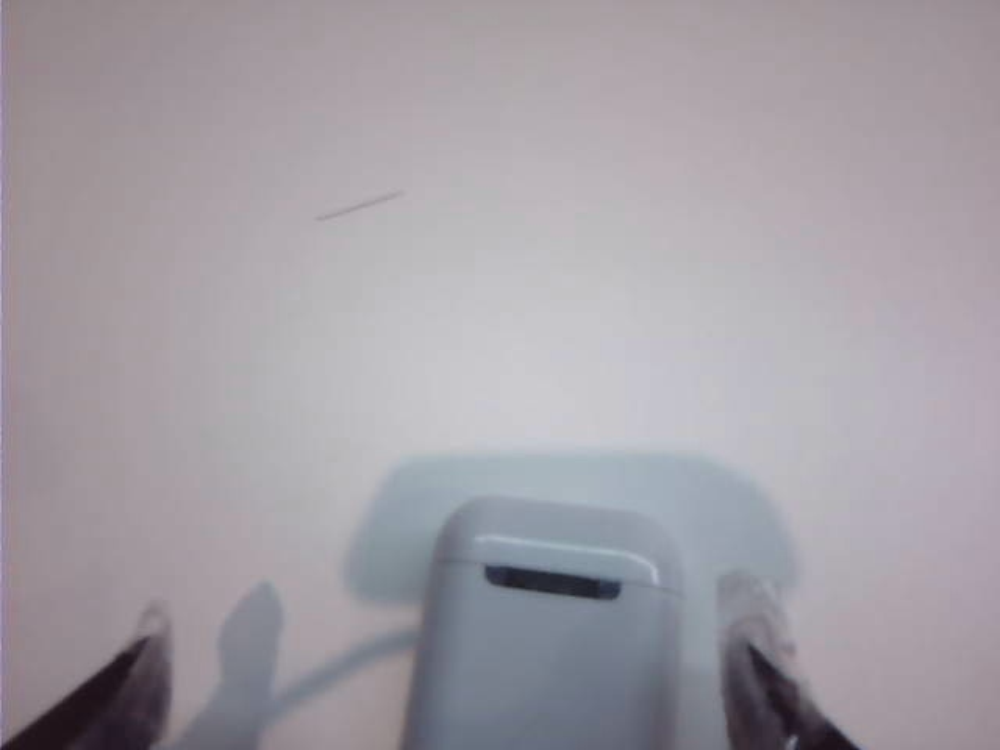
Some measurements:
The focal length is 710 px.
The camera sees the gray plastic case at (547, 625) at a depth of 116 mm.
